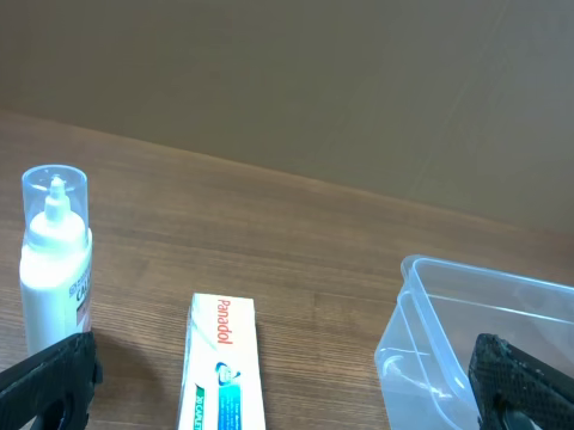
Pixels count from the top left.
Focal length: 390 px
> The surface at x=136, y=341 nearer to the lens than the surface at x=525, y=147? Yes or no?
yes
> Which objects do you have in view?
A white bottle with a clear cap, a Panadol box, a clear plastic container and my gripper fingers.
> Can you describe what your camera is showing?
A white bottle with a clear cap, a Panadol box and a clear plastic container are on a brown wood-grain surface, with my black gripper fingertips at the lower edges of the view.
> What's the distance to the Panadol box @ x=221, y=366 from the camera position?
about 25.6 cm
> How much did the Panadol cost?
I can't tell from the photo.
